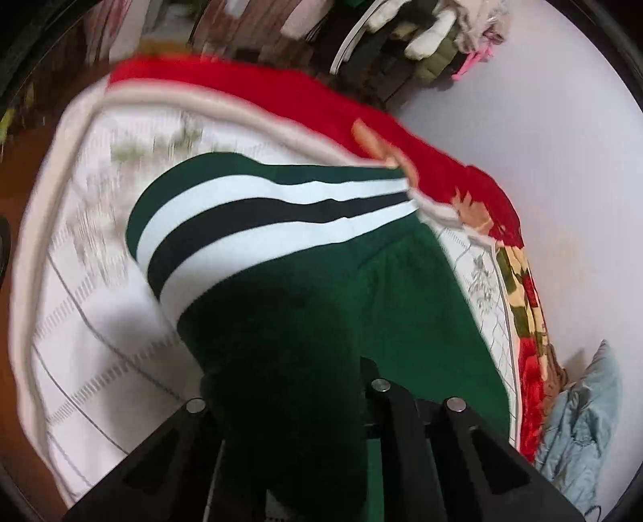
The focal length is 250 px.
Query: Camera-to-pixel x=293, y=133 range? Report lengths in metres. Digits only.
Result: 0.231
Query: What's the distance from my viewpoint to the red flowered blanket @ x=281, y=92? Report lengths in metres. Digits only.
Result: 0.244
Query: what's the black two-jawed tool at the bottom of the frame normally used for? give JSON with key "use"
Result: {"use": "gripping and picking up objects"}
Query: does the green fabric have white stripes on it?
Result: Yes, it has white stripes.
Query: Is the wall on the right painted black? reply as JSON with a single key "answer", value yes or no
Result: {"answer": "no"}
